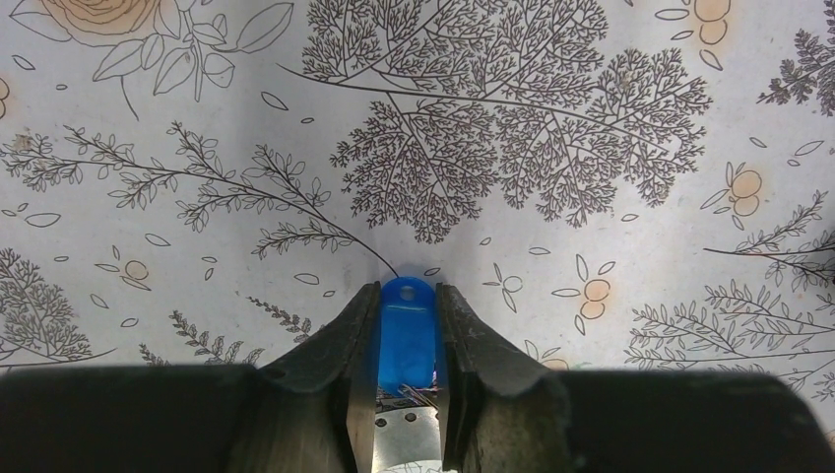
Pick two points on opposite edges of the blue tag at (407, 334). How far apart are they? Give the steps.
True size ≈ 3.9 cm
Endpoints: (406, 384), (409, 277)
Size in the image = √((409 - 406)² + (384 - 277)²) = 107 px
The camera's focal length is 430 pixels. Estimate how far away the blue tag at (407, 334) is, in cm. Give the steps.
Depth = focal length × true size / size in the image = 430 × 3.9 / 107 = 15.7 cm
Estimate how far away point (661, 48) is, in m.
0.129
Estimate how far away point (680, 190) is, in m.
0.143
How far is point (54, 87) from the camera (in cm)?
12.6
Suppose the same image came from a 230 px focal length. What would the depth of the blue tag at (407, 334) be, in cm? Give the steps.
Depth = focal length × true size / size in the image = 230 × 3.9 / 107 = 8.4 cm
